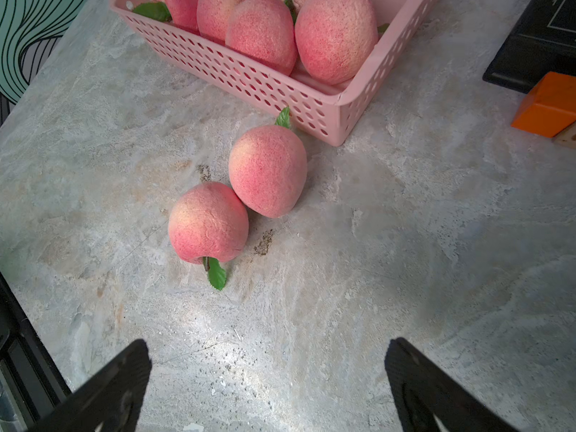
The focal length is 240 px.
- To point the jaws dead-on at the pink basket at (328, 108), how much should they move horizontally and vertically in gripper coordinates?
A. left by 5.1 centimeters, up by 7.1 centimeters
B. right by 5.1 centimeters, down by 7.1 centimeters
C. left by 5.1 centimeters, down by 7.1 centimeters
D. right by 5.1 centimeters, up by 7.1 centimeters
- D. right by 5.1 centimeters, up by 7.1 centimeters
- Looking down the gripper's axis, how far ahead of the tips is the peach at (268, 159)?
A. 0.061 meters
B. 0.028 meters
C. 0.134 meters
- C. 0.134 meters
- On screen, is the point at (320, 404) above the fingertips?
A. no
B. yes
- A. no
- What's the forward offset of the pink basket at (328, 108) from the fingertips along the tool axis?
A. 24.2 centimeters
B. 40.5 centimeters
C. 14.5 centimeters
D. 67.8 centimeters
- C. 14.5 centimeters
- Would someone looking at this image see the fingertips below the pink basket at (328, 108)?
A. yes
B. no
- A. yes
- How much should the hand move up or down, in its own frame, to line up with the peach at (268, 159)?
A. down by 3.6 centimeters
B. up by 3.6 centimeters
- B. up by 3.6 centimeters
